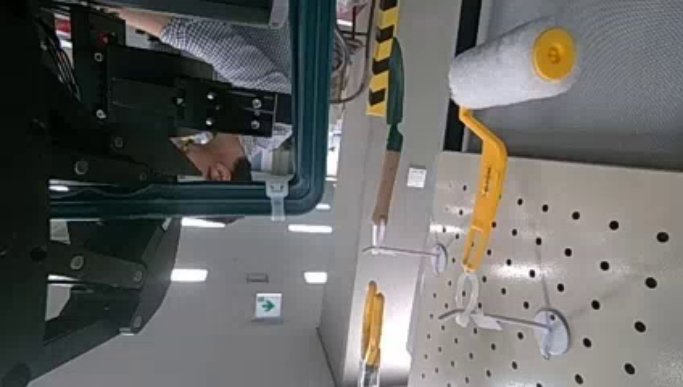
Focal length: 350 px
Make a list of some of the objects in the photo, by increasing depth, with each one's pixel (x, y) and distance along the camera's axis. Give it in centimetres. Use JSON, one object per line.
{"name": "yellow paint roller", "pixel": [537, 58], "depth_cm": 18.3}
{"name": "white pegboard", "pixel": [600, 247], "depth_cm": 24.6}
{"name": "metal pegboard hook", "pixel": [550, 328], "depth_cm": 27.6}
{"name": "yellow handled tool", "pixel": [374, 305], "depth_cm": 41.4}
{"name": "metal pegboard hook", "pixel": [438, 257], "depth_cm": 44.3}
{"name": "green exit sign", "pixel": [268, 307], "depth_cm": 378.4}
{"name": "ceiling light", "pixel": [202, 276], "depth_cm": 380.9}
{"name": "ceiling light", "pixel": [311, 276], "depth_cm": 403.2}
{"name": "ceiling light", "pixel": [293, 228], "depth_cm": 427.1}

